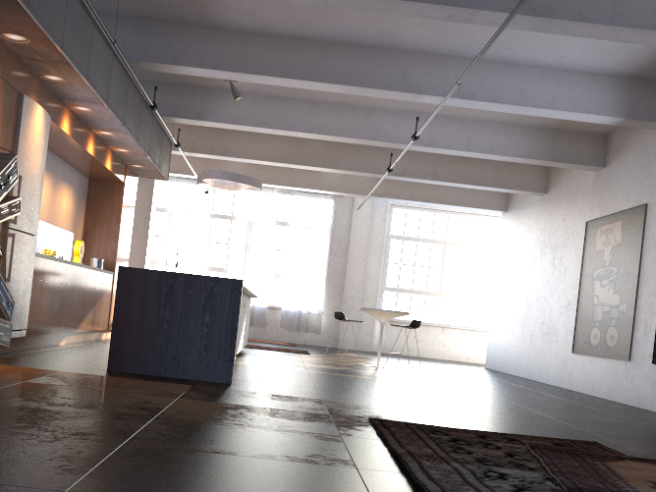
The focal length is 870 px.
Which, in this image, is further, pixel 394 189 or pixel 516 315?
pixel 394 189

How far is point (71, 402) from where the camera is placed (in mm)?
5281

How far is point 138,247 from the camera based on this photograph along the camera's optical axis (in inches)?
736

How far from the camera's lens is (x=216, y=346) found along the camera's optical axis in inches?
310

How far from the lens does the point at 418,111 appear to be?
44.0 ft

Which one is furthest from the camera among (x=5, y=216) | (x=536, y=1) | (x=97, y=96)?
(x=97, y=96)

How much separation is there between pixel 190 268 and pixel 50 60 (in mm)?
13894

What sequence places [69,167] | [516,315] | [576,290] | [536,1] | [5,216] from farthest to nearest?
[516,315]
[576,290]
[69,167]
[536,1]
[5,216]

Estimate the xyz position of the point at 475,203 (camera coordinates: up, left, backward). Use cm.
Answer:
(91, -323, -1929)

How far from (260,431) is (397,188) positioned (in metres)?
14.6

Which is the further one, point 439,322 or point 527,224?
point 439,322

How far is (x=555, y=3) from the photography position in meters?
7.71

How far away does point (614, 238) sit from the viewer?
12804 mm

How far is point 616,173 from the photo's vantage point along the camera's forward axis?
1311 centimetres

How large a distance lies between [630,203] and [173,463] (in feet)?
33.2

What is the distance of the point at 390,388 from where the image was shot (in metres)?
9.60

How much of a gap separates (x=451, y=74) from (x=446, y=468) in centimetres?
717

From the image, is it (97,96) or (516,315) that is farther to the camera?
(516,315)

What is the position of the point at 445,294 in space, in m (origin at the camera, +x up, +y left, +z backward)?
(-1.23, -2.97, -22.14)

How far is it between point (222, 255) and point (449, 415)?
15075 millimetres

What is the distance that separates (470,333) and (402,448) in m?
17.5

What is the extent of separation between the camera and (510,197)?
19194 millimetres

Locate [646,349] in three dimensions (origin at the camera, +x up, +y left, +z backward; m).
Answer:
(-1.32, -4.08, -11.18)
